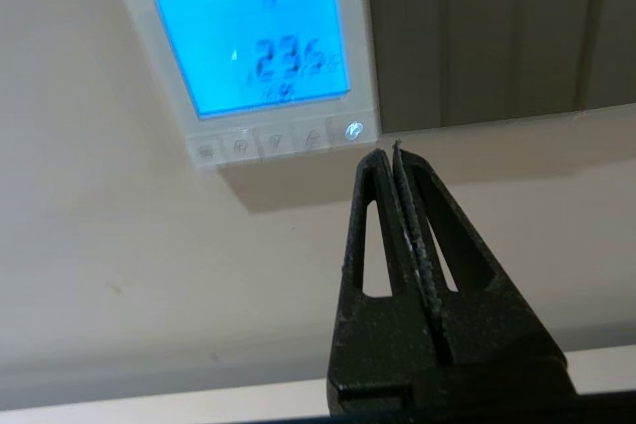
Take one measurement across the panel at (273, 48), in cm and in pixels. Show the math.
True size: about 8.4 cm
Edges: (149, 60), (370, 39)
Apparent size = sqrt((370 - 149)^2 + (60 - 39)^2) = 222 px
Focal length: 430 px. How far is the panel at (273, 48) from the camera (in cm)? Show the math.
Depth = focal length * true size / apparent size = 430 * 8.4 / 222 = 16.3 cm
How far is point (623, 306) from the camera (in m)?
0.279
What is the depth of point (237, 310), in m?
0.276
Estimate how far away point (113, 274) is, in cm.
25.5
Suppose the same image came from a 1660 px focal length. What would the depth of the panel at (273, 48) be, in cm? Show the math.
Depth = focal length * true size / apparent size = 1660 * 8.4 / 222 = 62.8 cm
